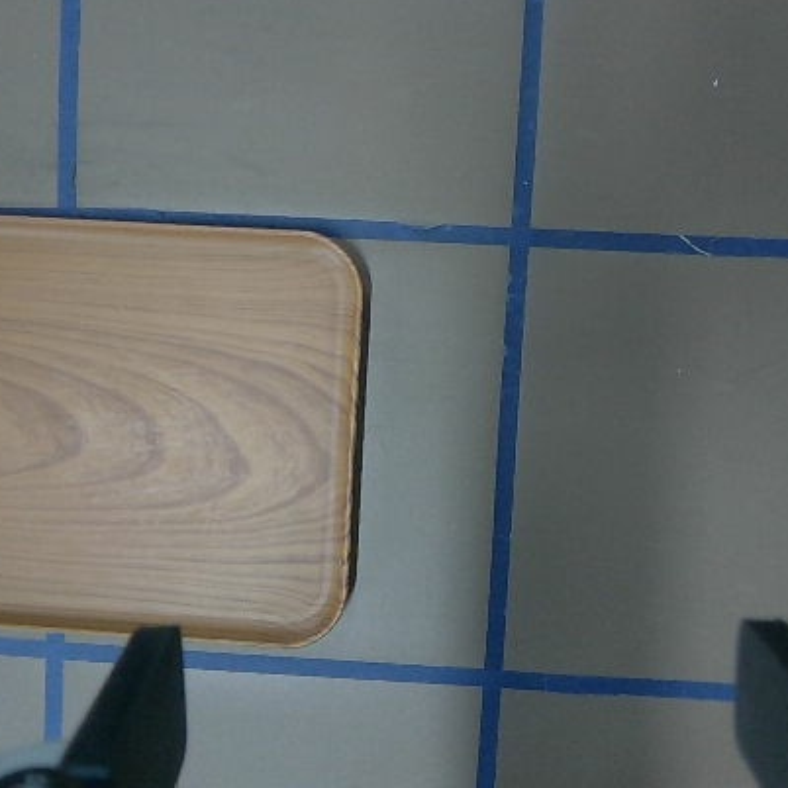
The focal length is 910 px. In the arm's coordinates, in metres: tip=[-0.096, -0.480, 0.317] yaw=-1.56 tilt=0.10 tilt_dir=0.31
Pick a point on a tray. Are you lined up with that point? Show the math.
Tray: at (61, 424)
Going straight down, the gripper lands at: (430, 415)
Error right in the image: about -0.202 m
Error up in the image: about -0.001 m
Image right, in the arm's axes = (cos(yaw), sin(yaw)) = (cos(-1.56), sin(-1.56)) = (0.011, -1.000)
Image up, in the arm's axes = (-sin(yaw), cos(yaw)) = (1.000, 0.011)
Move = error right * image right + error up * image up = -0.202 * (0.011, -1.000) + (-0.001) * (1.000, 0.011) = (-0.003, 0.202) m
New position = tip + move = (-0.096, -0.480) + (-0.003, 0.202) = (-0.099, -0.278) m
Distance to move = sqrt((-0.003)^2 + 0.202^2) = 0.202 m
Lined up (within 0.02 m)? 0.202 >= 0.02, so no
